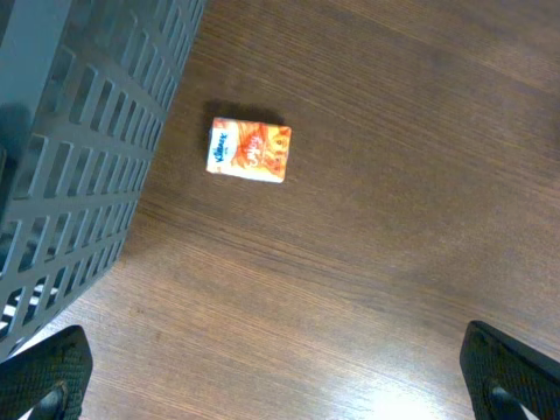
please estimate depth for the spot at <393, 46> Around 0.384 meters
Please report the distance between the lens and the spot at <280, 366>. Around 0.395 meters
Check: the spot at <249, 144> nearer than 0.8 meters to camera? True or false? True
